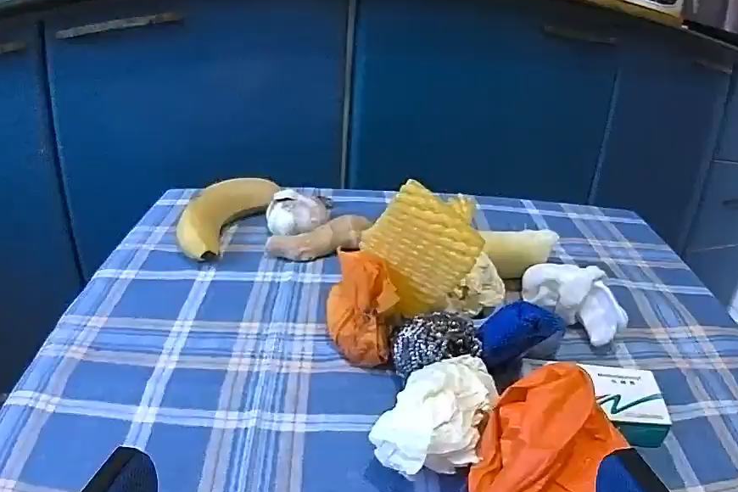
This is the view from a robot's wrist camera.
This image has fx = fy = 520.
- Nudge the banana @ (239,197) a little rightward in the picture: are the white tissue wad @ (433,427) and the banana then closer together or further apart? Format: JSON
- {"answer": "closer together"}
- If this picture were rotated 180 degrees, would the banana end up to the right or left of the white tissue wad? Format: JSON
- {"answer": "right"}
